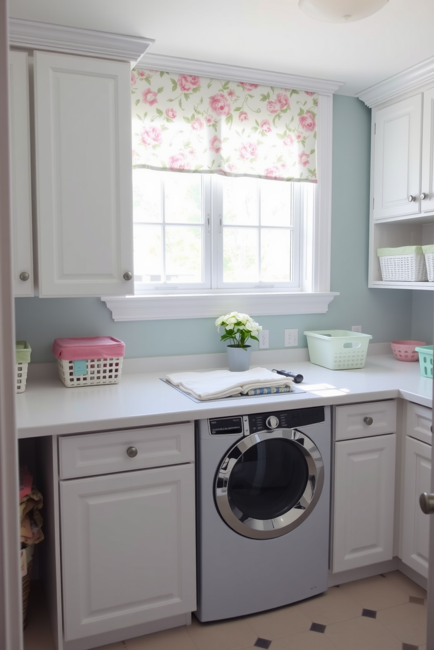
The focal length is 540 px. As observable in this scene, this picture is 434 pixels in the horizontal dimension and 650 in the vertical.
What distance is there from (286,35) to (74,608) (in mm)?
2323

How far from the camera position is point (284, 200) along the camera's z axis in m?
2.93

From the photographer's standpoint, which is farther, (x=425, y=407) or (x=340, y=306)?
(x=340, y=306)

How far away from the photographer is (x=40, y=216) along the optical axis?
2.05 metres

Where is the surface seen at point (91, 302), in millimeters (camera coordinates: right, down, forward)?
(-578, -106, 2484)

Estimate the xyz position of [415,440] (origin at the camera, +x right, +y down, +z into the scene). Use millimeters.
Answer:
(830, 483, 2256)

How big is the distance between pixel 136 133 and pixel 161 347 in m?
1.01

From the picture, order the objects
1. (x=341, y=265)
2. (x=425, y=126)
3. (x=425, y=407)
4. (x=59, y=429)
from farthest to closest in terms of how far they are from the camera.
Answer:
(x=341, y=265) > (x=425, y=126) > (x=425, y=407) > (x=59, y=429)

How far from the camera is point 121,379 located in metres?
2.44

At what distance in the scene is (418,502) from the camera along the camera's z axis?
7.55ft

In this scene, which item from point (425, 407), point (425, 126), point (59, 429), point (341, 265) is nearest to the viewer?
point (59, 429)

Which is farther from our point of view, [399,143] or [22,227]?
[399,143]

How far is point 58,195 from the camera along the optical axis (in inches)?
81.7

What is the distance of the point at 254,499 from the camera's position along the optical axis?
2.09 meters

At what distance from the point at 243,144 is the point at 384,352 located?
146cm

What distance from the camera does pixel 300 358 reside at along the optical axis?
2.93 metres

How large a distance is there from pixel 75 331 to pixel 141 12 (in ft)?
4.37

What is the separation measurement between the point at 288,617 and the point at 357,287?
1756 millimetres

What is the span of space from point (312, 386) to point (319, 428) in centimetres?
23

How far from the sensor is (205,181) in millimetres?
2730

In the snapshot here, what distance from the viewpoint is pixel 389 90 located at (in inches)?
109

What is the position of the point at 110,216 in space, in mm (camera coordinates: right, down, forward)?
(-424, -433, 2160)

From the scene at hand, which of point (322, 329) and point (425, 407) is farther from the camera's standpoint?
point (322, 329)
